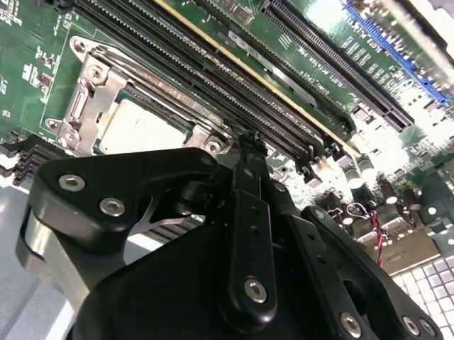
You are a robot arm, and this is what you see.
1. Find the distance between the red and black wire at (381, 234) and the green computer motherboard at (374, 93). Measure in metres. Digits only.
0.080
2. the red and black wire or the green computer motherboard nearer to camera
green computer motherboard
